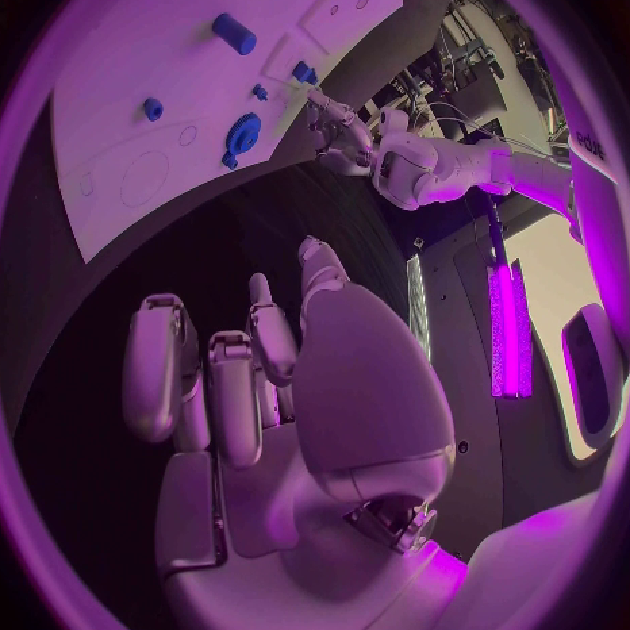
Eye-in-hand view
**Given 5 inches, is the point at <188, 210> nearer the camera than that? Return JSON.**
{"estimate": false}

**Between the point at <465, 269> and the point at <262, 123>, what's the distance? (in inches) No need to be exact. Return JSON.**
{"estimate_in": 94}

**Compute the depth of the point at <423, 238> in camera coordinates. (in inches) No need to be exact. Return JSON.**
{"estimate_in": 95}

